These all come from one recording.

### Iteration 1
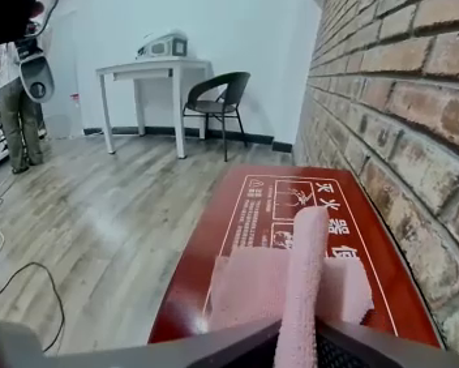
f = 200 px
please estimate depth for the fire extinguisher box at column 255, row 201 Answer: It's about 21.8 cm away.
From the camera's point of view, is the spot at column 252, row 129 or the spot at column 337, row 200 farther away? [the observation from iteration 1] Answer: The spot at column 252, row 129.
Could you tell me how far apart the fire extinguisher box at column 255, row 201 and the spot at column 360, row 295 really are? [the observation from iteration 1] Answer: They're about 14.4 cm apart.

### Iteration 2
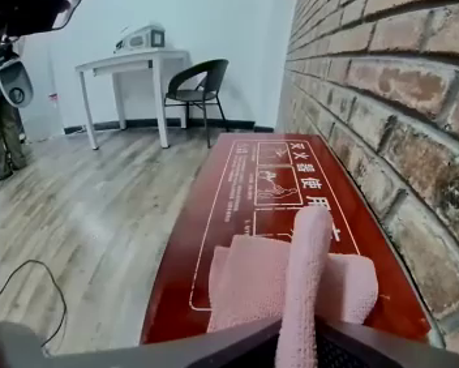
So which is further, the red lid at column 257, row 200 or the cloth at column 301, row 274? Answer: The red lid.
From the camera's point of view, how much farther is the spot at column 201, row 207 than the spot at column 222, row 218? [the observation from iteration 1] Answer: 93.9 cm, approximately.
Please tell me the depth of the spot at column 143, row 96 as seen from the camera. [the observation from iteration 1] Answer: Estimated at 219.7 cm.
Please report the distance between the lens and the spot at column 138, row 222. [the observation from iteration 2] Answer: Maybe 100.4 cm.
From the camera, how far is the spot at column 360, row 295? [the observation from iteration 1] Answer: About 9.8 cm.
